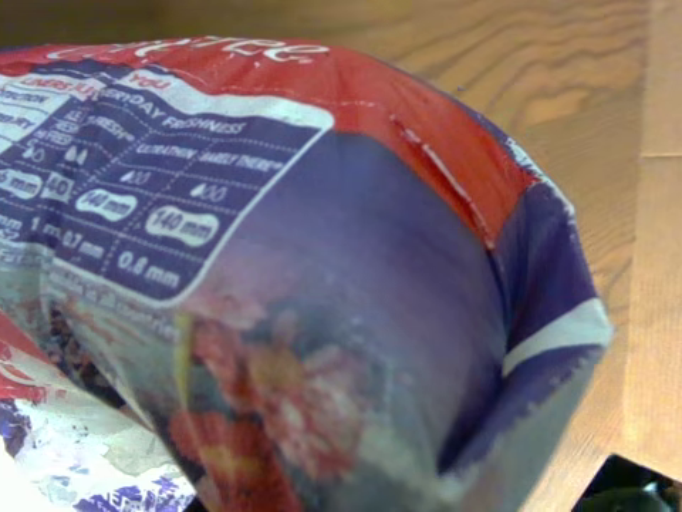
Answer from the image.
Input: is the spot at (47,39) behind the spot at (483,51) depth-wise
Reply YES or NO.
Output: NO.
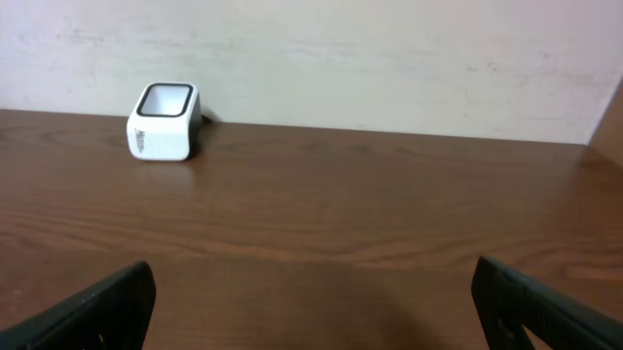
Input: is the spot at (20,274) behind the spot at (68,138) depth-wise
Reply YES or NO.
Output: NO.
